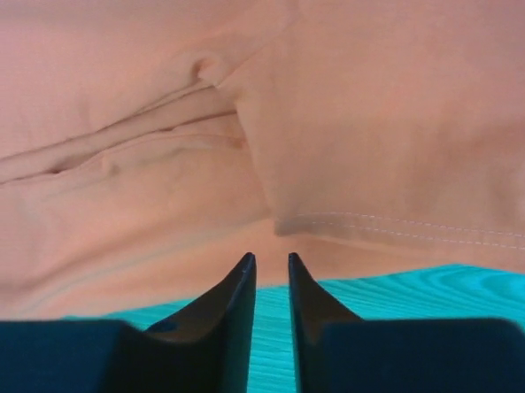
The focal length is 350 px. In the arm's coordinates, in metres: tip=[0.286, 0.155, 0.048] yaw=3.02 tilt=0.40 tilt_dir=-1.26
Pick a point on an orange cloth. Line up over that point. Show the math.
Orange cloth: at (366, 136)
Going straight down, the gripper lands at: (281, 228)
Error right in the image ≈ 0.037 m
Error up in the image ≈ 0.046 m
Image right, in the arm's axes = (cos(yaw), sin(yaw)) = (cos(3.02), sin(3.02)) = (-0.993, 0.121)
Image up, in the arm's axes = (-sin(yaw), cos(yaw)) = (-0.121, -0.993)
Move = error right × image right + error up × image up = 0.037 × (-0.993, 0.121) + 0.046 × (-0.121, -0.993) = (-0.042, -0.041) m
New position = tip + move = (0.286, 0.155) + (-0.042, -0.041) = (0.244, 0.114) m
Distance to move = √((-0.042)² + (-0.041)²) = 0.059 m
Lined up already (within 0.02 m)? 0.059 ≥ 0.02, so no
